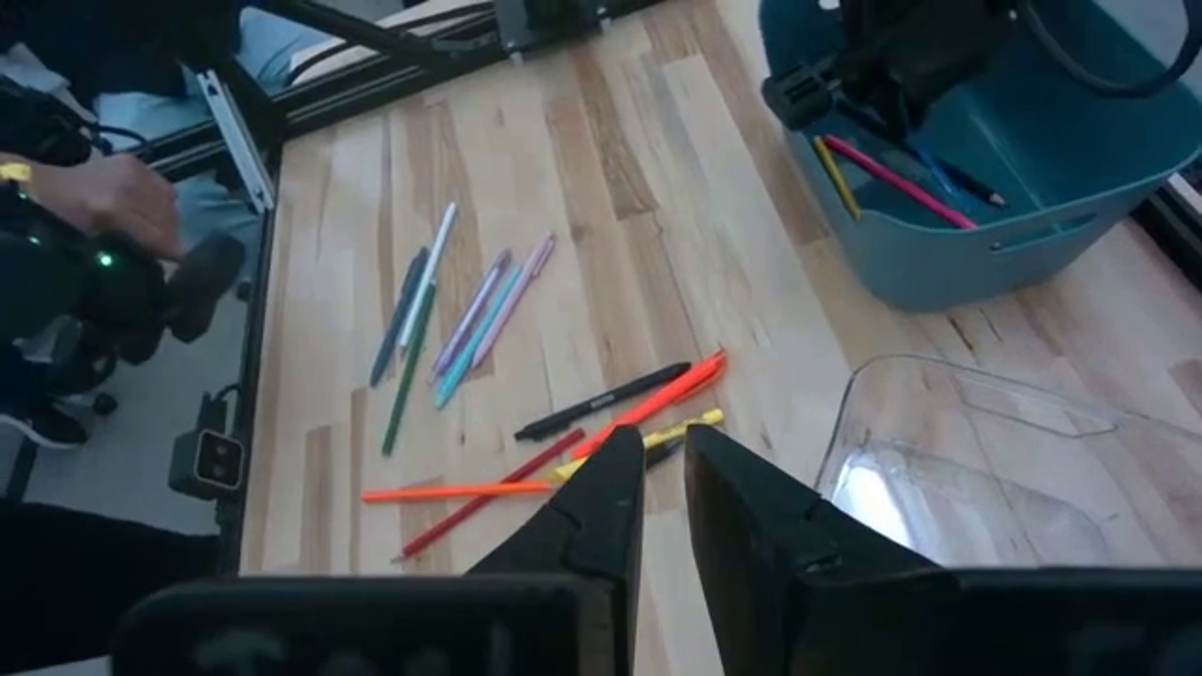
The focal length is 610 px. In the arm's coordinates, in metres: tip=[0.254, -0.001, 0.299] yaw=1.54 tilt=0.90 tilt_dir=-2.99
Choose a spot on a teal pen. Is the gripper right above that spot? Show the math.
Teal pen: pixel (457, 372)
Going straight down, the gripper lands at: (736, 618)
Error right in the picture: about -0.209 m
Error up in the picture: about 0.192 m
Picture right, in the arm's axes = (cos(yaw), sin(yaw)) = (cos(1.54), sin(1.54)) = (0.031, 1.000)
Picture up, in the arm's axes = (-sin(yaw), cos(yaw)) = (-1.000, 0.031)
Move = error right * picture right + error up * picture up = -0.209 * (0.031, 1.000) + 0.192 * (-1.000, 0.031) = (-0.198, -0.203) m
Target = tip + move = (0.254, -0.001) + (-0.198, -0.203) = (0.056, -0.204) m
Length of the move = sqrt((-0.198)^2 + (-0.203)^2) = 0.284 m
Lined up (within 0.02 m)? 0.284 >= 0.02, so no
